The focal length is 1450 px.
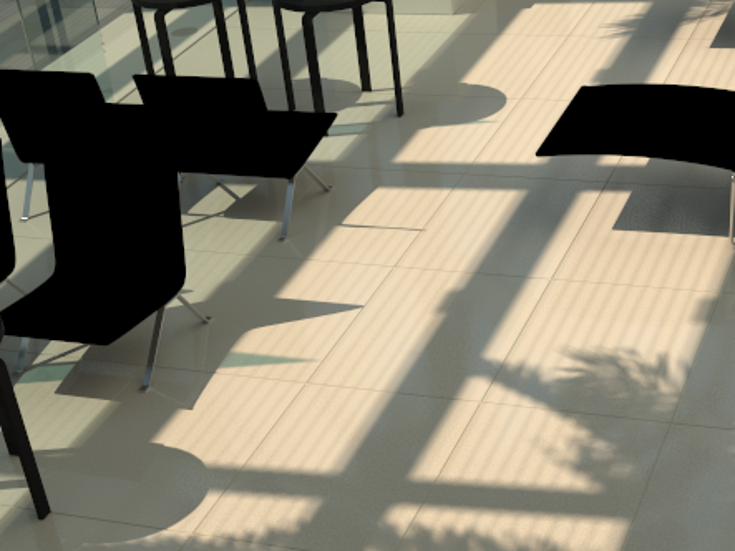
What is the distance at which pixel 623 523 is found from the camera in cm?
533

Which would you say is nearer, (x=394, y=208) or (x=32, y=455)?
(x=32, y=455)

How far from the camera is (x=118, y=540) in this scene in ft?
18.4

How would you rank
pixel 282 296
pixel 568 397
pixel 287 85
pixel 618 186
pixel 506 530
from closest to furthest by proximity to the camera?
1. pixel 506 530
2. pixel 568 397
3. pixel 282 296
4. pixel 618 186
5. pixel 287 85

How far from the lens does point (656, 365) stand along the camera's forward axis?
630cm

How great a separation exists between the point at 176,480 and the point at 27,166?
3.69 metres

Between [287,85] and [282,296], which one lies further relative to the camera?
[287,85]

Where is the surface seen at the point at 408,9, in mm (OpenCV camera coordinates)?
(308, -1878, 10945)

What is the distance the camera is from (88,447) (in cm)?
623

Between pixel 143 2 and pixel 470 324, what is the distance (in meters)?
3.50

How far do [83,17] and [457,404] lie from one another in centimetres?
385

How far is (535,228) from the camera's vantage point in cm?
764

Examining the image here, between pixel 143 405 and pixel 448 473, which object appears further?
pixel 143 405

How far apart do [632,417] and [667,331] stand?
73 cm

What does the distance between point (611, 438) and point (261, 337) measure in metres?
1.88

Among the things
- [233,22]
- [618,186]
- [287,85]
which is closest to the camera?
[618,186]

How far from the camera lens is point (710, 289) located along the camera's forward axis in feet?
22.5

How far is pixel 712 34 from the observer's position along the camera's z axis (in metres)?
9.92

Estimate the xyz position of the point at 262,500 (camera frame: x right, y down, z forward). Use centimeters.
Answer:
(-42, 89, 573)

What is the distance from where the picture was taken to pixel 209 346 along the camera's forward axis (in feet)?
22.7

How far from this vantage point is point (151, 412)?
6429 mm

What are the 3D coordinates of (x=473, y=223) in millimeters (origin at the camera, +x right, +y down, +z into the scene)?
(562, -263, 7772)

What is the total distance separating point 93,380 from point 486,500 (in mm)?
2119
